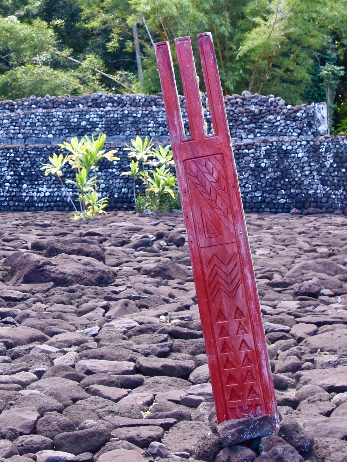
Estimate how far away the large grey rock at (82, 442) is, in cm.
330.7
